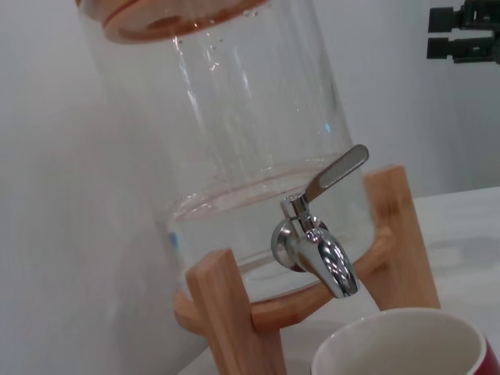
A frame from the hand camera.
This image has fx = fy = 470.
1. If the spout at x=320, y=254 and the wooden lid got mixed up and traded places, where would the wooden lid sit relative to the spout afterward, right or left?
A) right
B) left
A
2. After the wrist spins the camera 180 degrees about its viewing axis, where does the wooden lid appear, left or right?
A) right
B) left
A
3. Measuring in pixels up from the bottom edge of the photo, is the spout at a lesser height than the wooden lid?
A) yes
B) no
A
